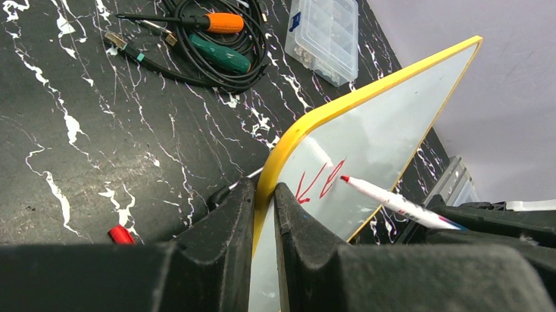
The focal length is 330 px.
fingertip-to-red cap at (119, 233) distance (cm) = 20.7
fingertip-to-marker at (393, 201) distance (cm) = 10.1
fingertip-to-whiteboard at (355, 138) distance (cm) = 7.3
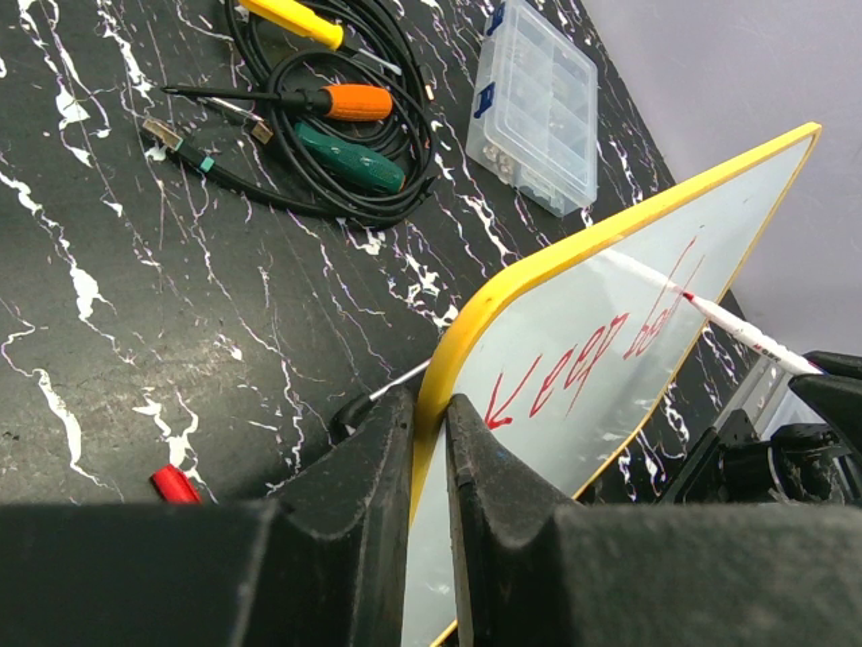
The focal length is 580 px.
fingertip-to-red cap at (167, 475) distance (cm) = 20.2
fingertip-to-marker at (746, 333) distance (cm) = 22.2
